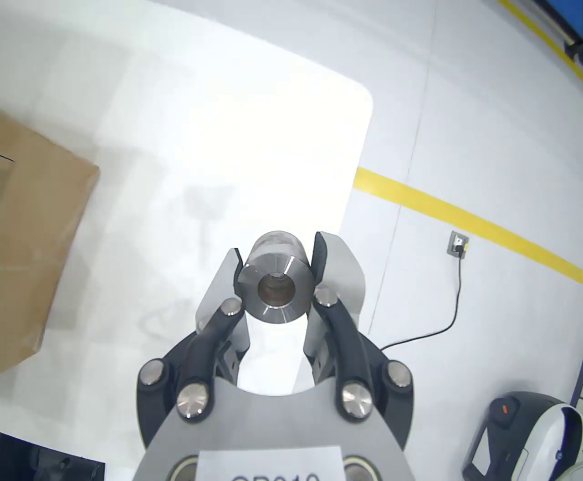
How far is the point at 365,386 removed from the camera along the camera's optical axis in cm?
6.3

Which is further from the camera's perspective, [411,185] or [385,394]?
[411,185]

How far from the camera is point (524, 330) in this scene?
117.3 cm

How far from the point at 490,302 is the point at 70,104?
166.5 centimetres

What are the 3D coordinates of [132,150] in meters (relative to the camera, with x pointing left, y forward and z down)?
(0.190, 0.258, -0.109)

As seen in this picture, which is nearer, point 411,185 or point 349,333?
point 349,333

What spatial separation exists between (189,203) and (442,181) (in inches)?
49.05

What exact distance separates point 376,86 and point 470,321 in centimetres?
125.6

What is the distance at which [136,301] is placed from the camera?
0.856ft

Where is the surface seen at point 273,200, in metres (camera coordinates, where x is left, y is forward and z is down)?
(0.021, 0.293, -0.052)

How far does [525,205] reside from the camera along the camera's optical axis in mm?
1213

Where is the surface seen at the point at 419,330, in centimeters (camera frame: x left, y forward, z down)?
(-60.3, 100.5, 41.7)

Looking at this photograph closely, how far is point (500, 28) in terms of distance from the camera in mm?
1220

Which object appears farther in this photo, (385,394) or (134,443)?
(134,443)

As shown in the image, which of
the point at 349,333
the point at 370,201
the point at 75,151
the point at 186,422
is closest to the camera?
the point at 186,422

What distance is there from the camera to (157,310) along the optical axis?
26.5 cm

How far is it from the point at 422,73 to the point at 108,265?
1537mm

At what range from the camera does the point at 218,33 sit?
276 mm

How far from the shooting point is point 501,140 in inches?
47.00

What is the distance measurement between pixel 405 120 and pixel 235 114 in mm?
1091

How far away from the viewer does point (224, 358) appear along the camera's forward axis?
0.078 m

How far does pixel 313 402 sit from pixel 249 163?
0.275 m

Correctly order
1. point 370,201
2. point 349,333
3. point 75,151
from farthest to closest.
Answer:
point 370,201 > point 75,151 > point 349,333
